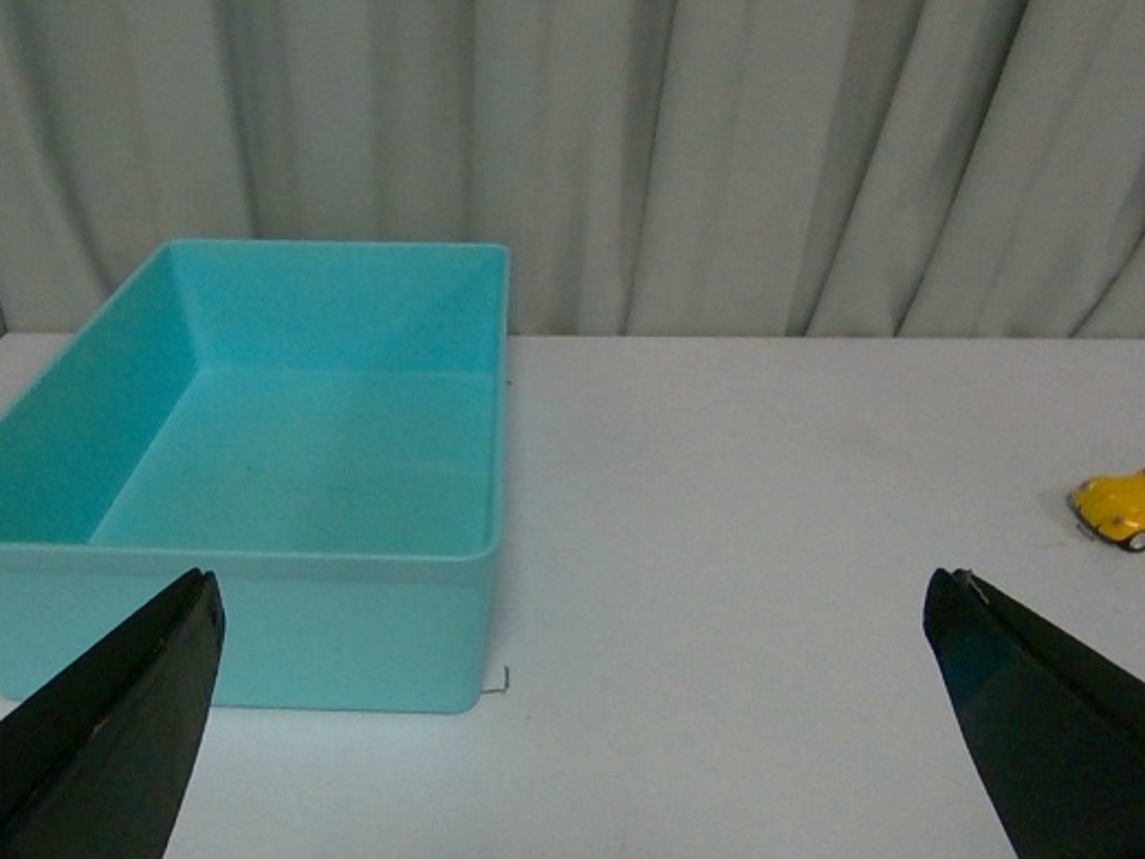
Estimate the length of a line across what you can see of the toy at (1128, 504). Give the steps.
Real size ≈ 4.2 cm
Opposite edges: (1128, 474), (1128, 549)
Apparent size = 549 - 474 = 75 px
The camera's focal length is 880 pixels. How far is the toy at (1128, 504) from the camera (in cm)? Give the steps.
Distance = focal length × real size / apparent size = 880 × 4.2 / 75 = 49.3 cm
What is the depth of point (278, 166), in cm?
57.5
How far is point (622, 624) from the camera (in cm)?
44.0
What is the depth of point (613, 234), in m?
0.606
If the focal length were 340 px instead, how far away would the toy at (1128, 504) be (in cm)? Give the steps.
Distance = focal length × real size / apparent size = 340 × 4.2 / 75 = 19.0 cm
